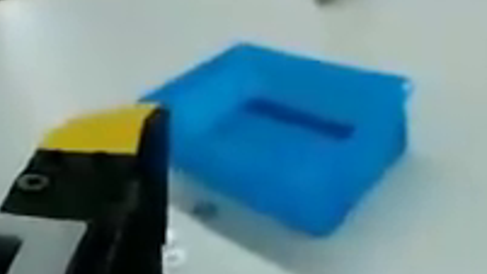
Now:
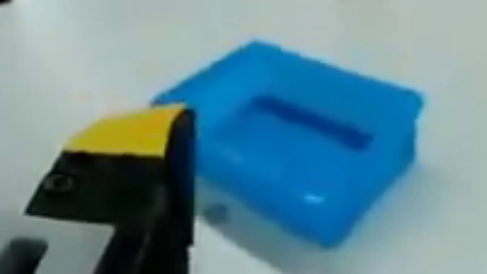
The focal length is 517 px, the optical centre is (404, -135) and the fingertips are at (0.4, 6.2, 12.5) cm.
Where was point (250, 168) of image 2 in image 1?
[240, 166]
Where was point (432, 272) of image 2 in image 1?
[430, 259]
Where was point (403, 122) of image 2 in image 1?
[392, 111]
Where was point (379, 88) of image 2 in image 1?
[365, 77]
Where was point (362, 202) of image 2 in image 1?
[353, 192]
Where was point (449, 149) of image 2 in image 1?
[444, 140]
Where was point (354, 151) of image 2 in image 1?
[342, 142]
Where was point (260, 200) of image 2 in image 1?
[250, 195]
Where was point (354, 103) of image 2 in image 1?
[343, 96]
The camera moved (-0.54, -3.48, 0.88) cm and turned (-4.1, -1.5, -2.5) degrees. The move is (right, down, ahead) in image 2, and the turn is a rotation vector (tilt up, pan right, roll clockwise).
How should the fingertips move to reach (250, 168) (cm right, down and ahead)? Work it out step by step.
In image 1: (240, 166)
Lens distortion: too large to triangulate
Depth ≈ 26.2 cm
Right of the camera ≈ -9.2 cm
Down from the camera ≈ 18.2 cm
From the fingertips = (right, down, depth) - fingertips = (-9.2, 18.2, 26.2) - (0.4, 6.2, 12.5) = (-9.6, 12.0, 13.7) cm
Between the fingers? no
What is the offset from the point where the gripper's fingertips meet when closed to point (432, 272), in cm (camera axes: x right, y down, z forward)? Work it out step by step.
In image 1: (430, 259)
Lens distortion: too large to triangulate
Depth ≈ 22.8 cm
Right of the camera ≈ 1.6 cm
Down from the camera ≈ 23.3 cm
From the fingertips = (right, down, depth) - fingertips = (1.6, 23.3, 22.8) - (0.4, 6.2, 12.5) = (1.2, 17.1, 10.3) cm
Between the fingers? no
